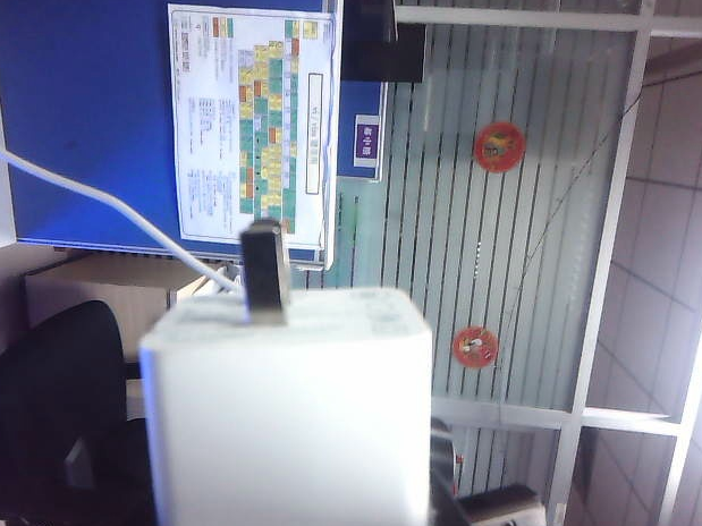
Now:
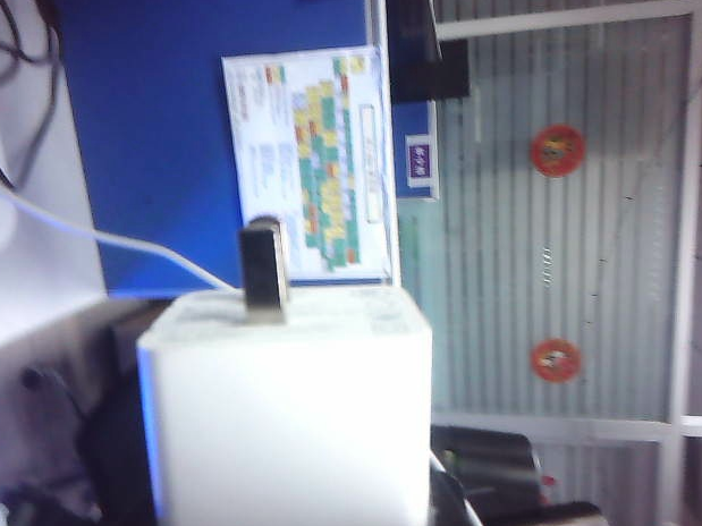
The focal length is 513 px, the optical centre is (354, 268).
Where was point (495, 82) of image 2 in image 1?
[447, 72]
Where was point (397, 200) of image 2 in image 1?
[340, 176]
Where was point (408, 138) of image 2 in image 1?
[358, 117]
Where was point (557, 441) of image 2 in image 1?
[466, 423]
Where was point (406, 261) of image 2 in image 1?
[344, 239]
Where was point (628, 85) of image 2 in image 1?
[571, 92]
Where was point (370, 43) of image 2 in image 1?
[325, 10]
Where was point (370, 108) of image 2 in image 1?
[319, 76]
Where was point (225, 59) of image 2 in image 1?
[170, 5]
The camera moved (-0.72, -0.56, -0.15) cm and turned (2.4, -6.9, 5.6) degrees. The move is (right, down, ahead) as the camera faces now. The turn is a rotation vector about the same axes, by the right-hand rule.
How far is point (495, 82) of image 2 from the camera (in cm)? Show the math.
In image 1: (447, 72)
Lens distortion: small
Without the rotation = (447, 72) rotated by (-2.4, 6.9, -5.6) degrees = (491, 80)
Disparity in x = 491 − 495 = -4 px, too small to triangulate
Depth by eye ≈ 157.5 cm
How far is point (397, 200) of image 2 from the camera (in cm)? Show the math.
In image 1: (340, 176)
Lens distortion: small
Without the rotation = (340, 176) rotated by (-2.4, 6.9, -5.6) degrees = (394, 197)
Disparity in x = 394 − 397 = -3 px, too small to triangulate
Depth by eye ≈ 166.1 cm
